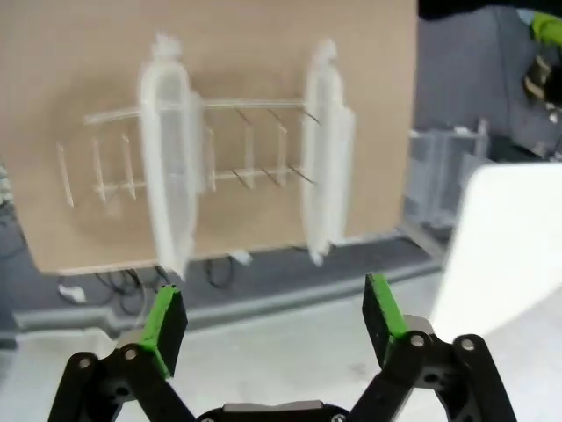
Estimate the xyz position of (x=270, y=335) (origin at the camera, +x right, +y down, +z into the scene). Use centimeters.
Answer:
(-5.2, 60.8, 154.8)

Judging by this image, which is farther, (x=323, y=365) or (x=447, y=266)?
(x=323, y=365)

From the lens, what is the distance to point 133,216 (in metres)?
0.396

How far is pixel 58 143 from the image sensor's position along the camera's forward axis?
0.324 m

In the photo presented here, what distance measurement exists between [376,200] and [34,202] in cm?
51.3

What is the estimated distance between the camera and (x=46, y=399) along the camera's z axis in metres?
0.983

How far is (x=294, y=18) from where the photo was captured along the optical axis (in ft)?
1.133

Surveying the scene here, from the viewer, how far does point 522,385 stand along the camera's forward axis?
108.0cm

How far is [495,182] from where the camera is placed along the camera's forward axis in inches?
22.84

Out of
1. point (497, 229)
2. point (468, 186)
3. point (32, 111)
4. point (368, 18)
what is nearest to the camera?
point (32, 111)

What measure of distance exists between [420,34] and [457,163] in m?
0.793

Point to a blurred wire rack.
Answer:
[247, 168]

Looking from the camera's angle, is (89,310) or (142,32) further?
(89,310)

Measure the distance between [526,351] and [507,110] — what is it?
4.902 ft

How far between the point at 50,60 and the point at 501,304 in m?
1.227

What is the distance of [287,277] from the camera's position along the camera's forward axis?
1694 mm

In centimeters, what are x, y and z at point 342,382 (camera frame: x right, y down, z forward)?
(27.2, 74.7, 127.7)

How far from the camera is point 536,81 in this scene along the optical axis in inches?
61.37
